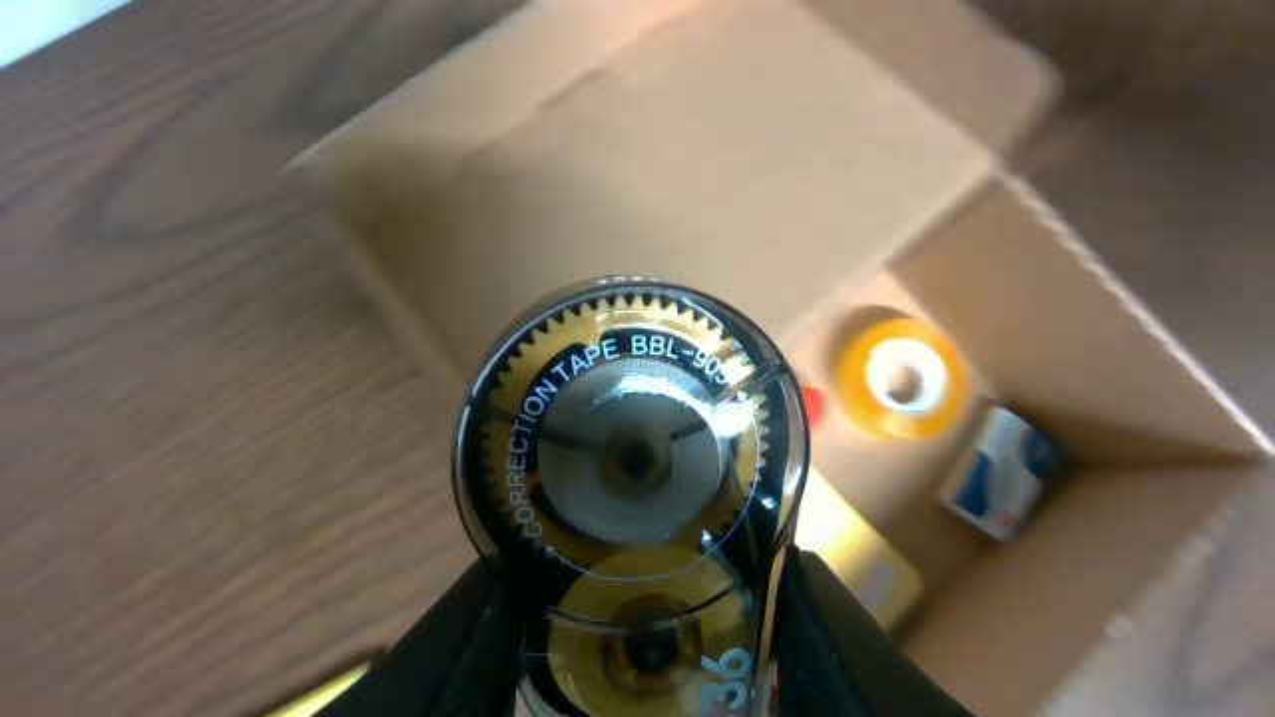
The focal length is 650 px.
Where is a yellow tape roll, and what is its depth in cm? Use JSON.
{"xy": [905, 389], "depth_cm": 30.1}
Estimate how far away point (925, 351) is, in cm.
29.9
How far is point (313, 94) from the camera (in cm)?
32.8
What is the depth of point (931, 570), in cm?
29.5
